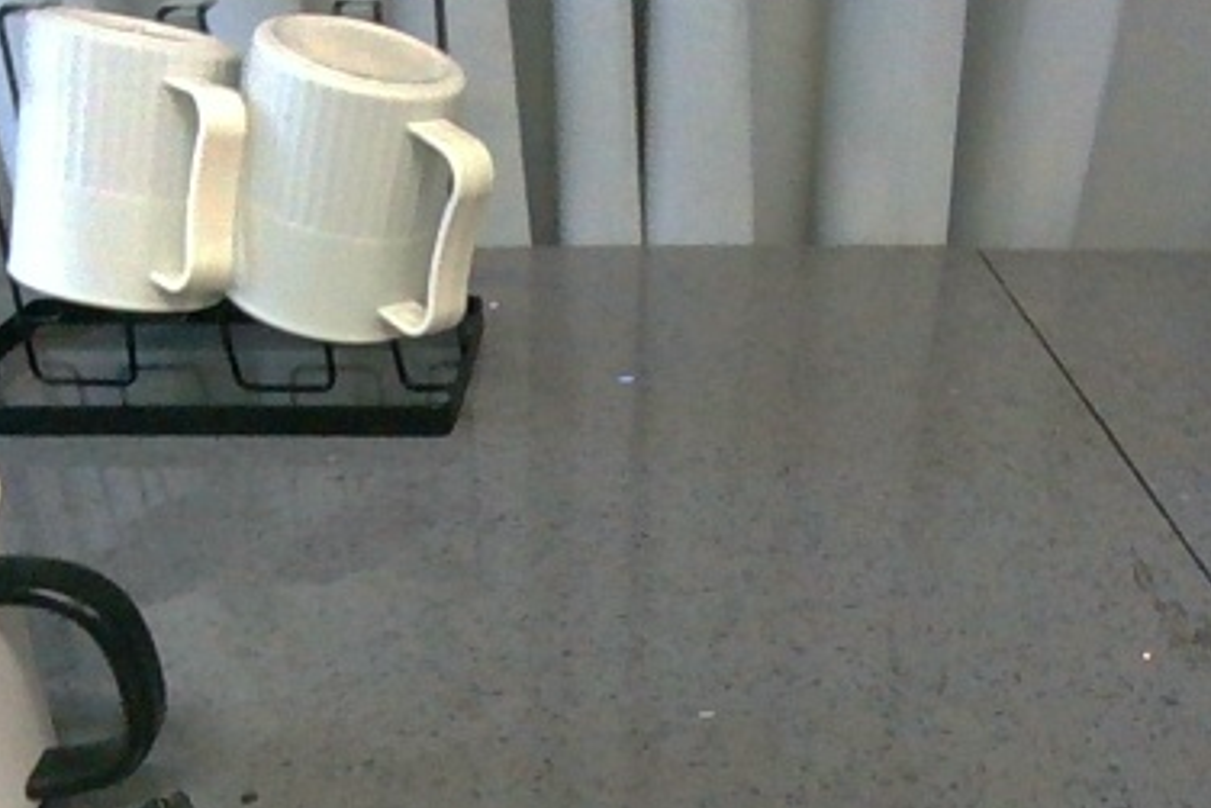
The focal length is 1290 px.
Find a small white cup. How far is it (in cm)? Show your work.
Location: (133, 114)
Opposite edges: (116, 307), (139, 21)
Size in the image = sqrt((139 - 116)^2 + (307 - 21)^2) = 287 px
Physical size: about 10.2 cm
Distance from the camera = focal length * physical size / size in the image = 1290 * 10.2 / 287 = 45.8 cm
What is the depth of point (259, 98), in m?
0.44
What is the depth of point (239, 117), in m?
0.45
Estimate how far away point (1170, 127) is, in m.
0.72
